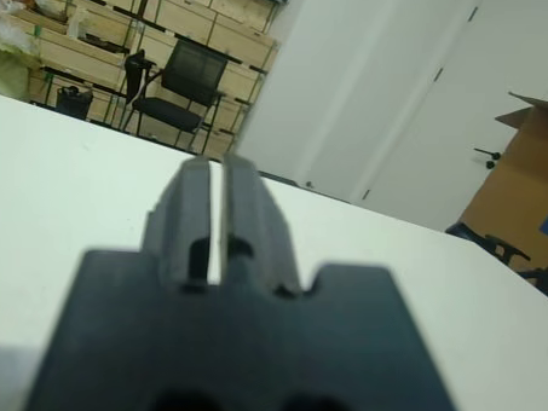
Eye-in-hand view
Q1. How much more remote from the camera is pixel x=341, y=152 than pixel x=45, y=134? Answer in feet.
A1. Pixel x=341, y=152 is 9.1 feet farther back.

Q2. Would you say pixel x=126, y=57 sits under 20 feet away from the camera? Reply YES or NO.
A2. YES

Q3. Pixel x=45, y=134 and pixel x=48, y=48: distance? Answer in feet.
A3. That's roughly 8.1 feet.

